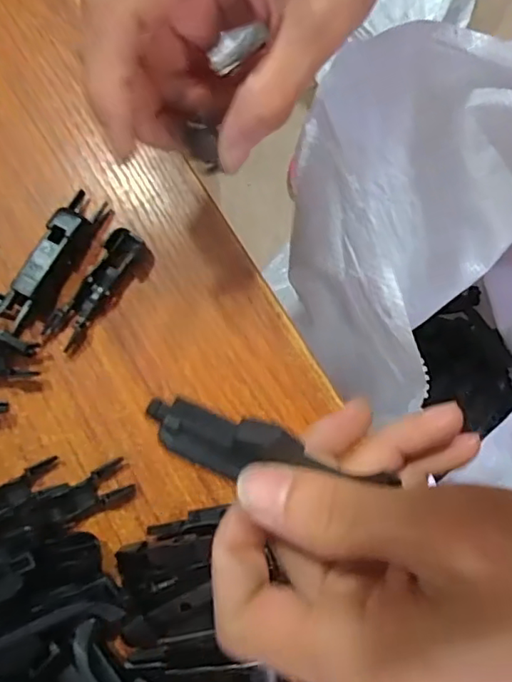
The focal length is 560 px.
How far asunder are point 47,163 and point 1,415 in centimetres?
11.2

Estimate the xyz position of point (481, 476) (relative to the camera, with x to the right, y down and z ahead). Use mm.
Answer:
(163, 98, 410)

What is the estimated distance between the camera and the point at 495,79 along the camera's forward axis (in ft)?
0.901

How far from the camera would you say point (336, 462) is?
0.177 m

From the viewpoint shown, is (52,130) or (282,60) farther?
(52,130)

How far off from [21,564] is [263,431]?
4.10 inches

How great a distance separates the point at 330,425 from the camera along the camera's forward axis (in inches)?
7.11

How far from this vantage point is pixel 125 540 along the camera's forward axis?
226 mm

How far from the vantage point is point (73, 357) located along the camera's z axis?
0.238 m

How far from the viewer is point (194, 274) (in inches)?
9.41

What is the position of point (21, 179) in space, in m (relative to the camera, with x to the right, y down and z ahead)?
(-0.105, -0.072, 0.252)

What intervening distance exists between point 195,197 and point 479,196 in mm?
168

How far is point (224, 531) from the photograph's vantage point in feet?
0.532

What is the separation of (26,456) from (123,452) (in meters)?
0.040

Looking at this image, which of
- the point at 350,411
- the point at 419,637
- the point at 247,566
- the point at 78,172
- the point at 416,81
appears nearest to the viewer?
the point at 419,637

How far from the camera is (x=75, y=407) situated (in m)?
0.235

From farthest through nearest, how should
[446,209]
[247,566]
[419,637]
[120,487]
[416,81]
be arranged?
[446,209]
[416,81]
[120,487]
[247,566]
[419,637]

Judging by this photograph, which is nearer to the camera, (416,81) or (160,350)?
(160,350)

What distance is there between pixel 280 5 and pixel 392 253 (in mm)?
212

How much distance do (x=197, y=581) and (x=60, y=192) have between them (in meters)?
0.171

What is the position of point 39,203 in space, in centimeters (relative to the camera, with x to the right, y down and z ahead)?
(-9.6, -6.1, 24.9)

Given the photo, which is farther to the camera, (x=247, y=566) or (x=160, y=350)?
(x=160, y=350)

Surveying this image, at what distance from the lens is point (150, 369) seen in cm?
23.5
